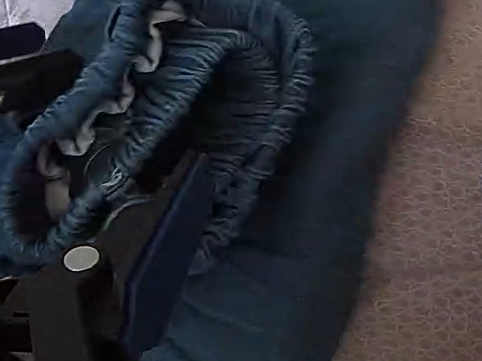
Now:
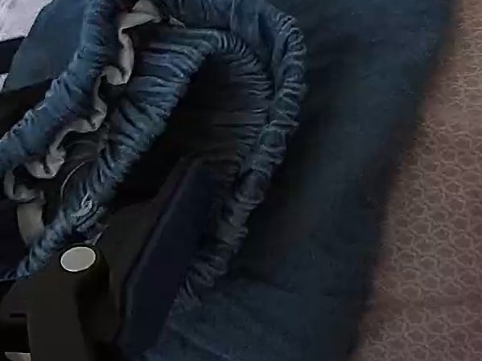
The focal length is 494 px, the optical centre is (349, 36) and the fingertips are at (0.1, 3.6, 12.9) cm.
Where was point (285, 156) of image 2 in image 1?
[292, 136]
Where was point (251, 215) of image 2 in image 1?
[261, 185]
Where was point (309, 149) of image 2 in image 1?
[310, 137]
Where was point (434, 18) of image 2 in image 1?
[421, 26]
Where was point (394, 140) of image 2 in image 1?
[384, 130]
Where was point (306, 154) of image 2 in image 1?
[307, 141]
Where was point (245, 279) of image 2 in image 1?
[251, 250]
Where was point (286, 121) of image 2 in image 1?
[295, 106]
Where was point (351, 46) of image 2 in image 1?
[347, 50]
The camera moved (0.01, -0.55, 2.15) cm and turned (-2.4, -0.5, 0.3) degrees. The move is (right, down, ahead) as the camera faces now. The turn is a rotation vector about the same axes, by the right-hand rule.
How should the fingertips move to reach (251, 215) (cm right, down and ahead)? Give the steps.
Match in image 1: (261, 185)
Lens distortion: too large to triangulate
Depth: about 12.4 cm
Right of the camera: about -2.6 cm
Down from the camera: about 4.8 cm
From the fingertips = (right, down, depth) - fingertips = (-2.6, 4.8, 12.4) - (0.1, 3.6, 12.9) = (-2.7, 1.2, -0.5) cm
Would the fingertips close on that exact spot? maybe
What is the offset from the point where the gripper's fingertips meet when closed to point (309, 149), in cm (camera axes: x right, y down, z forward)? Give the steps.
Match in image 1: (310, 137)
Lens distortion: small
Without the rotation = (310, 137) rotated by (2.4, 0.5, -0.3) degrees = (315, 116)
Parallax in y = 116 - 149 = -33 px
Pixels from centre = 116 - 36 = 80 px
Depth = (focal length * move down - pixels from centre * move ahead) / parallax = (494 * (-0.55) - 80 * 2.15) / (-33) = (-271.7 - 172) / (-33) = -443.7 / (-33) = 13.4 cm
Right of the camera = (x - centre x) * depth / focal length = (309 - 349) * 13.4 / 494 = -1.1 cm
Down from the camera = (y - centre y) * depth / focal length = (149 - 36) * 13.4 / 494 = 3.1 cm
From the fingertips = (right, down, depth) - fingertips = (-1.1, 3.1, 13.4) - (0.1, 3.6, 12.9) = (-1.2, -0.5, 0.5) cm
Would the fingertips close on that exact spot? maybe
